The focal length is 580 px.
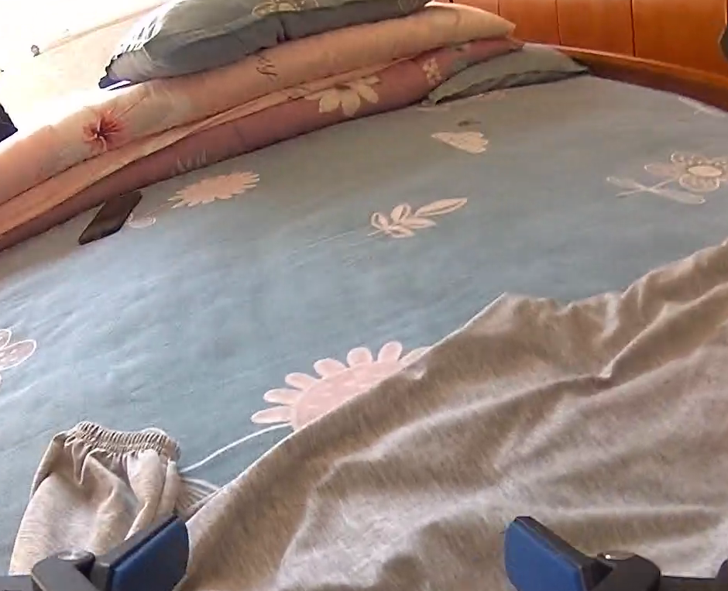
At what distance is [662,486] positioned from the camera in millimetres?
282

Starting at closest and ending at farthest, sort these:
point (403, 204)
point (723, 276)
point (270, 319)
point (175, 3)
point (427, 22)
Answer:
1. point (723, 276)
2. point (270, 319)
3. point (403, 204)
4. point (175, 3)
5. point (427, 22)

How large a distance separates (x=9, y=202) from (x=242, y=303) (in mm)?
687

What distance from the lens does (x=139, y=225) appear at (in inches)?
32.88

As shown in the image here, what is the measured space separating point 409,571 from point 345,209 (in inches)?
20.45

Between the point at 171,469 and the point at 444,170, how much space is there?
22.32 inches

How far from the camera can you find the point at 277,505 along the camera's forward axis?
1.053 ft

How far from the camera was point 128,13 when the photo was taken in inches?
88.13

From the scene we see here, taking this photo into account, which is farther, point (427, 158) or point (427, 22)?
point (427, 22)

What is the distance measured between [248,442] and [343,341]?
128mm

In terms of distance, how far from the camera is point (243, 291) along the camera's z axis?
1.901 feet

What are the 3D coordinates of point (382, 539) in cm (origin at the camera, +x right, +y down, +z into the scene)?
(1.0, 12.6, 28.2)

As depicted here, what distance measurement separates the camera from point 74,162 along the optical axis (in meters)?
0.968

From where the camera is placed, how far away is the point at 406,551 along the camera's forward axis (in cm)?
26.5

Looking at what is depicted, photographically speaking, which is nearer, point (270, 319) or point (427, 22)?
point (270, 319)

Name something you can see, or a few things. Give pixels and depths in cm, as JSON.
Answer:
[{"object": "blue flowered bed sheet", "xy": [201, 299], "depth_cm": 57.9}, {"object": "blue pillow", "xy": [279, 8], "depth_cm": 100.7}, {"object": "dark phone", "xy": [110, 218], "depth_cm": 90.3}]

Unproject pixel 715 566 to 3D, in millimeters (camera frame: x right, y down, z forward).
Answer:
(176, 125, 223)

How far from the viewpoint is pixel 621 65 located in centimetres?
112.0
